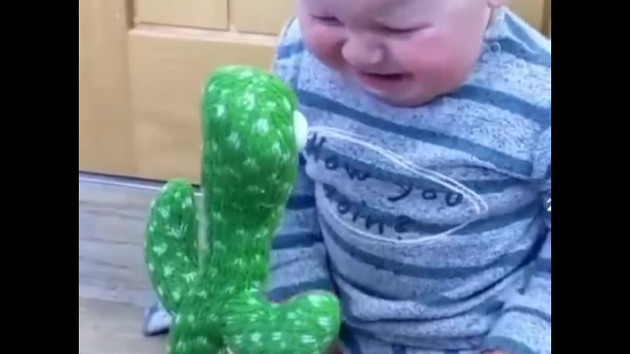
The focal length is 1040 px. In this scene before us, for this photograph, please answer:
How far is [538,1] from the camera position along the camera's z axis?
101 cm

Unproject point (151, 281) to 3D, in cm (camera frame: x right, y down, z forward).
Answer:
(-12, 8, 78)

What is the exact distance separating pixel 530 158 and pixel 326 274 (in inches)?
8.2

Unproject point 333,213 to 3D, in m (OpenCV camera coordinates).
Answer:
(0.02, 0.03, 0.85)

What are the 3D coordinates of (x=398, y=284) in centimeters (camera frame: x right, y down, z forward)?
(7, 9, 85)

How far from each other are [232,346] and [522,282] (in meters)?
0.27

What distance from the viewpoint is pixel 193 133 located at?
4.22ft

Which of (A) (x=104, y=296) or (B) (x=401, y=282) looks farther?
(A) (x=104, y=296)

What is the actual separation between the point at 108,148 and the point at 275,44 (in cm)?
27

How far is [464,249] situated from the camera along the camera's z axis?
0.83 m

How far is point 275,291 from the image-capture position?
88 cm

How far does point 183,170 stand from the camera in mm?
1314

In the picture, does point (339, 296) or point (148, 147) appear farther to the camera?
point (148, 147)

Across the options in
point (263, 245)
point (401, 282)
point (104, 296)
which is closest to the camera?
point (263, 245)

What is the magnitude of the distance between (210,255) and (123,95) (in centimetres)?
61

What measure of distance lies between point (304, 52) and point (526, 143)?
0.65 ft

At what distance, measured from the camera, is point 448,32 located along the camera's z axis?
2.44 ft

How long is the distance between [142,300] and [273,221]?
1.54 ft

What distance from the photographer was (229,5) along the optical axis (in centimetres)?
122

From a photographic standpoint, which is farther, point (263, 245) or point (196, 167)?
point (196, 167)

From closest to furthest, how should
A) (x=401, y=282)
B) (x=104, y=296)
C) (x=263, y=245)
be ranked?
(x=263, y=245) → (x=401, y=282) → (x=104, y=296)

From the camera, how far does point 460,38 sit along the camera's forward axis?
75 centimetres

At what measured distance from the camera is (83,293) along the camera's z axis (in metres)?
1.15
